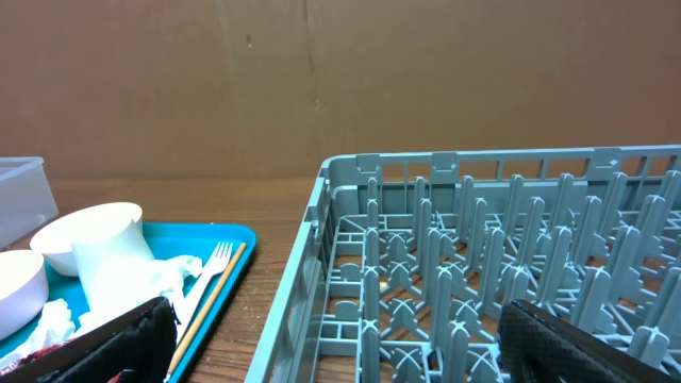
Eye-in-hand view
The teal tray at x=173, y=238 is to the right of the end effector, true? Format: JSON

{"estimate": false}

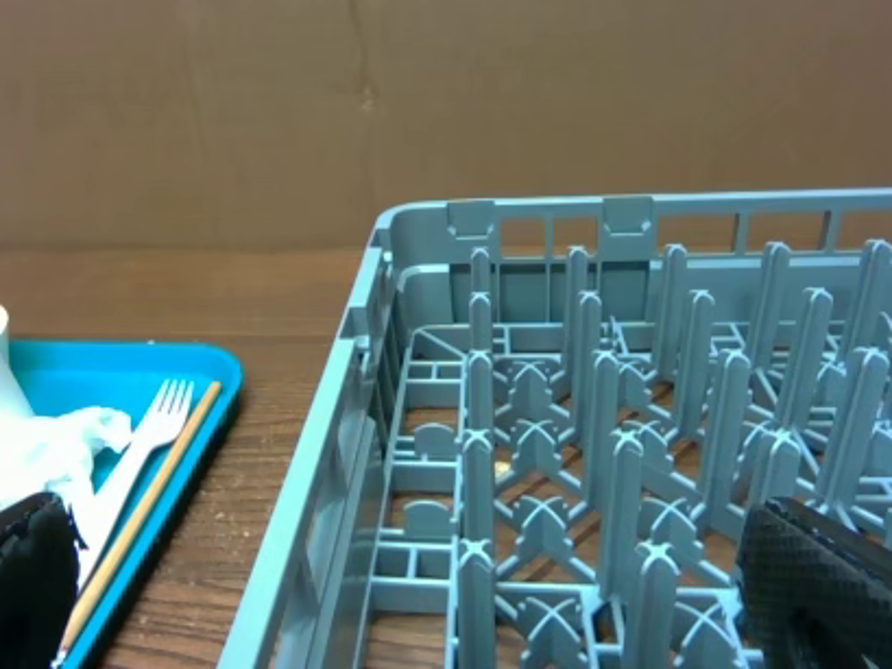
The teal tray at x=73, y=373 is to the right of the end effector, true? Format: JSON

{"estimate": false}

